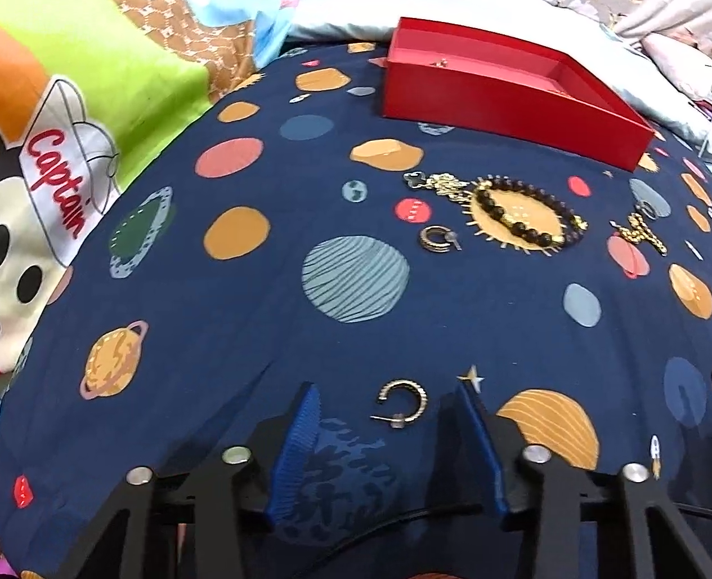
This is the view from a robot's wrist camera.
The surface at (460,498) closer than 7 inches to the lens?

yep

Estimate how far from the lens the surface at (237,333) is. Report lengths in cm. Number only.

14.1

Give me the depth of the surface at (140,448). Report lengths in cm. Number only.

10.9

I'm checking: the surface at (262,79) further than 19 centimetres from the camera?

yep

